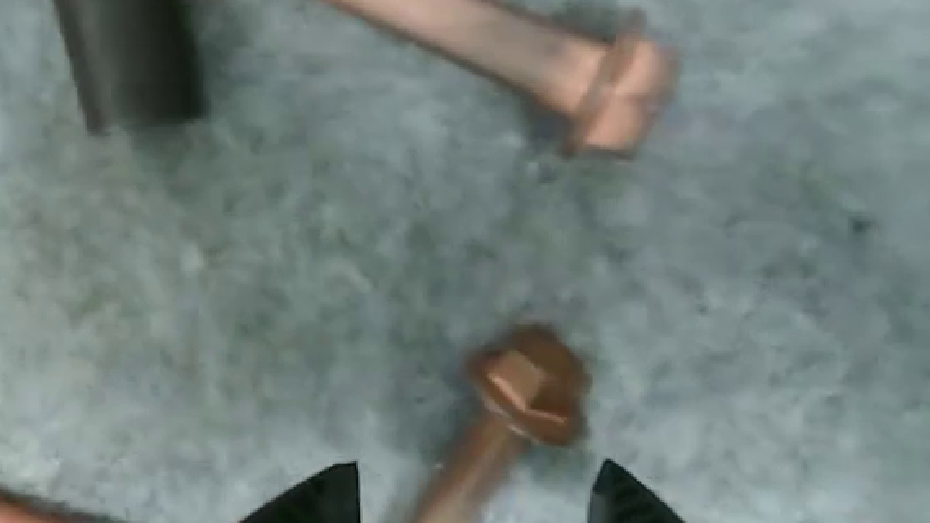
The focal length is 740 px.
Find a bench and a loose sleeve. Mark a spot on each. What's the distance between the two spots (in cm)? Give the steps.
Bench: at (800, 280), depth ≈ 11.3 cm
Loose sleeve: at (121, 36), depth ≈ 10.3 cm
Offset in the image plane ≈ 10.5 cm
Depth offset = 11.3 − 10.3 = 1.0 cm
Straight-line distance = √(offset in the image plane² + depth offset²) = √(10.5² + 1.0²) = 10.5 cm
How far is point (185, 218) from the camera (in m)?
0.13
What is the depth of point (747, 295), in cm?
11.5
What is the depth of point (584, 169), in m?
0.11
